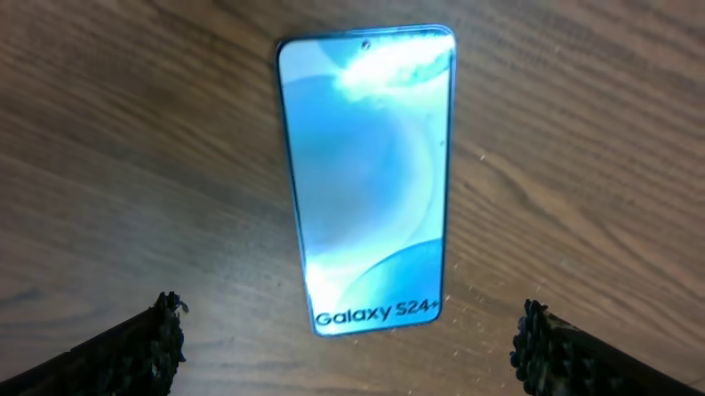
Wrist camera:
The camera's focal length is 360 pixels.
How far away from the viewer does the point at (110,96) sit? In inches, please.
5.8
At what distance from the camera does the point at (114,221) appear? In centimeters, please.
16.9
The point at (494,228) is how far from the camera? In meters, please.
0.199
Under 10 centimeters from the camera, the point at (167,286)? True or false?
false
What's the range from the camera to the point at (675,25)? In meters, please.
0.168
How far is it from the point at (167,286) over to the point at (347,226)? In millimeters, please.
100
